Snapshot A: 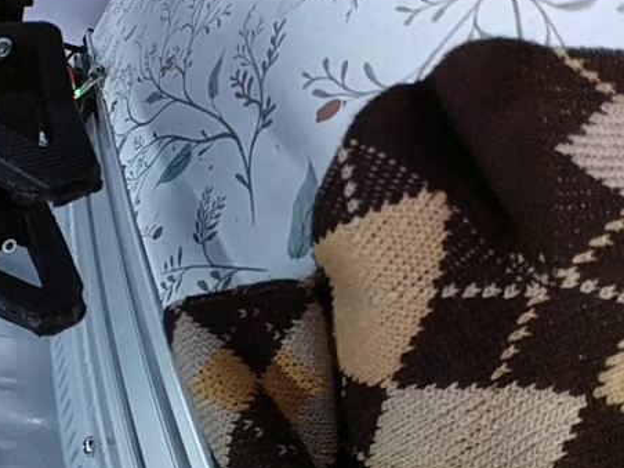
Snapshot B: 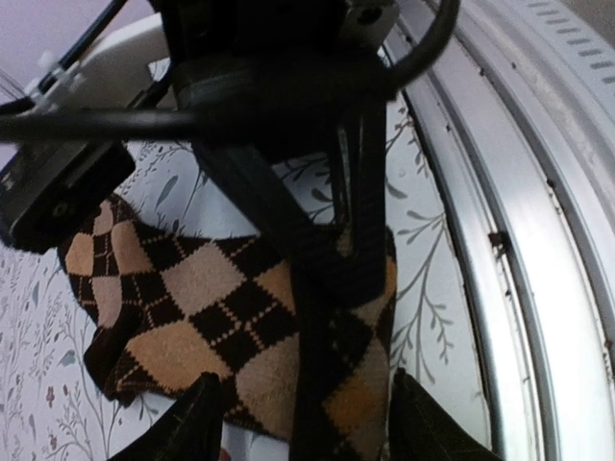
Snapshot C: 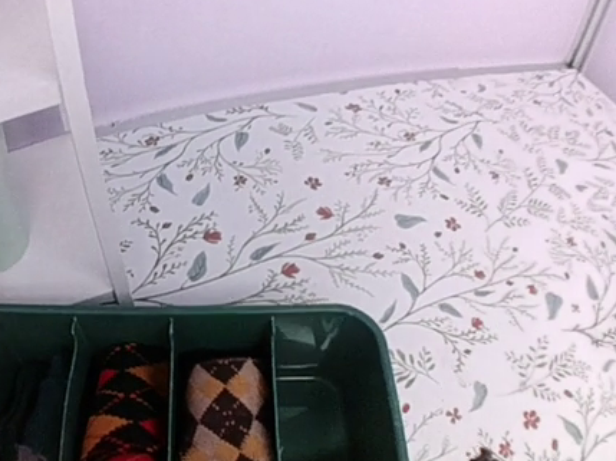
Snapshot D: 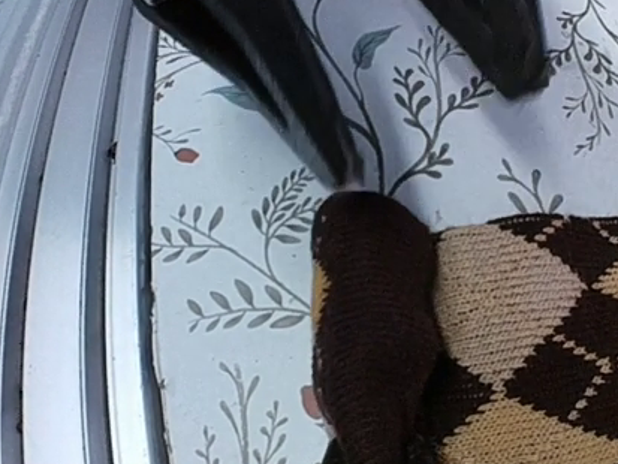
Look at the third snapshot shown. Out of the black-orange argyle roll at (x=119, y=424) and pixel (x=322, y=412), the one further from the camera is pixel (x=322, y=412).
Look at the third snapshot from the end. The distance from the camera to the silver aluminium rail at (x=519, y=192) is 11 cm.
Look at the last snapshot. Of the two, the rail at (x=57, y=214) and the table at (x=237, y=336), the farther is the rail.
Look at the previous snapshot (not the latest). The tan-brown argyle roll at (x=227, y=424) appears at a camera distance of 25 cm.
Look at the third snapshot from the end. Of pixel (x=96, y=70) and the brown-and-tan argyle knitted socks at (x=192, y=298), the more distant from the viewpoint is the brown-and-tan argyle knitted socks at (x=192, y=298).
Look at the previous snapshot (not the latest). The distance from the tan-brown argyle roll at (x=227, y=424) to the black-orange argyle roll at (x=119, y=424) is 6 cm.
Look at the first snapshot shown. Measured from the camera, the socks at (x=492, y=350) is 7 cm away.
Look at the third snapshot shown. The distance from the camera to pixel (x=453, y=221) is 47 cm.
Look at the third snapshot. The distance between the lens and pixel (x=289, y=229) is 44 cm.
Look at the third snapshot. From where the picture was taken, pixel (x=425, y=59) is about 66 cm away.
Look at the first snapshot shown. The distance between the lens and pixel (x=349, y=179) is 9 cm.
